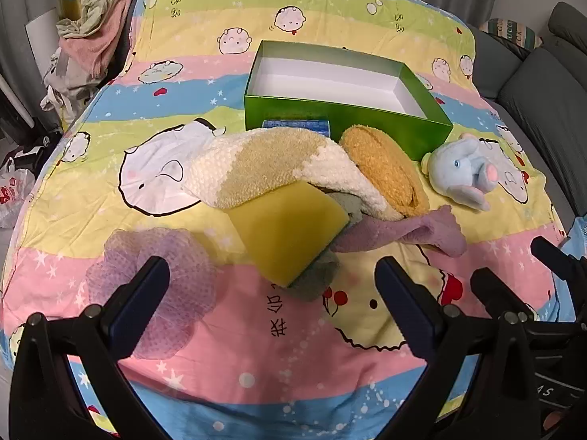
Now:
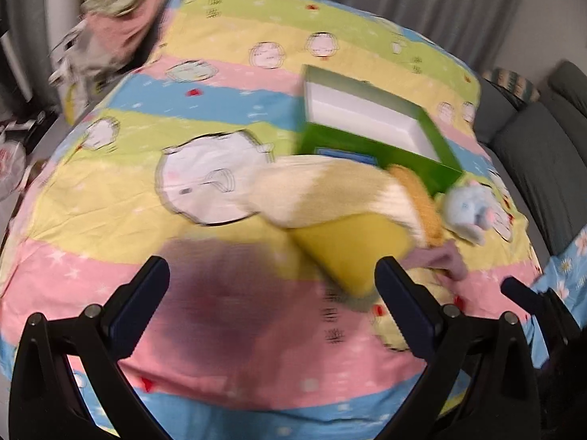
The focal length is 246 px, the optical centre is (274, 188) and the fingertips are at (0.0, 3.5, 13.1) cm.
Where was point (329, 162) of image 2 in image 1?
[257, 133]
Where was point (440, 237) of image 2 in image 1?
[415, 204]
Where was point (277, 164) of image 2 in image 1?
[213, 145]
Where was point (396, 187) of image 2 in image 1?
[332, 149]
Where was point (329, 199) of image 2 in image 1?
[252, 172]
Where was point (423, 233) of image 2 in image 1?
[384, 201]
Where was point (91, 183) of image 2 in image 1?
[67, 191]
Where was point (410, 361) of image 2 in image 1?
[379, 361]
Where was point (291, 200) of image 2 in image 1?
[218, 179]
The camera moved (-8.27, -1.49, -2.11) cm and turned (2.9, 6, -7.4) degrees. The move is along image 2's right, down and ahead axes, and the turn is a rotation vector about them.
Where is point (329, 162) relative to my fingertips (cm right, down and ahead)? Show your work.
Match in image 1: (257, 133)
Lens distortion: small
Corrected for the turn = (257, 133) rotated by (-2.9, -6, 7.4) degrees = (238, 142)
Parallax in x = 238 - 329 = -91 px
Pixels from centre = 238 - 274 = -36 px
Depth = (focal length × move right - pixels from centre × move ahead) / parallax = (246 × (-8.27) - (-36) × (-2.11)) / (-91) = (-2034.42 - 75.96) / (-91) = -2110.38 / (-91) = 23.2 cm
Right of the camera = (x - centre x) × depth / focal length = (329 - 274) × 23.2 / 246 = 5.2 cm
Down from the camera = (y - centre y) × depth / focal length = (162 - 188) × 23.2 / 246 = -2.5 cm
Offset = (right, down, depth) - fingertips = (5.2, -2.5, 23.2) - (0.0, 3.5, 13.1) = (5.2, -6.0, 10.1) cm
Between the fingers? no
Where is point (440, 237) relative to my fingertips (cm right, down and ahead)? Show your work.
Match in image 1: (415, 204)
Lens distortion: too large to triangulate
Depth by eye ≈ 23.0 cm
Right of the camera ≈ 18.8 cm
Down from the camera ≈ 5.5 cm
Offset = (right, down, depth) - fingertips = (18.8, 5.5, 23.0) - (0.0, 3.5, 13.1) = (18.8, 2.0, 9.9) cm
Between the fingers? no
